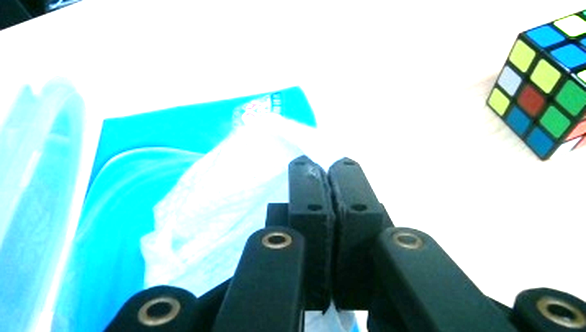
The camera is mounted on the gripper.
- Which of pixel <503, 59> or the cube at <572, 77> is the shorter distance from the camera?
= cube at <572, 77>
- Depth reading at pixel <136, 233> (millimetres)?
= 136
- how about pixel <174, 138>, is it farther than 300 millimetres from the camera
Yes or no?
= No.
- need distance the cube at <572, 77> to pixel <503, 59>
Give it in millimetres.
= 95
